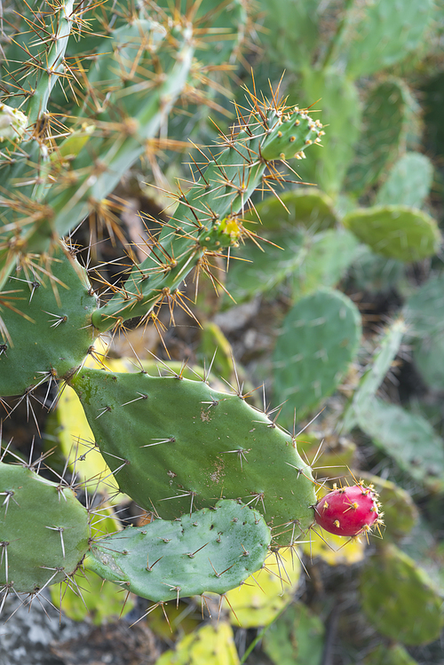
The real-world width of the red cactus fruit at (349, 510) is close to 1.4 in.
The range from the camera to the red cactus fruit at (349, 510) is 18.4 in.
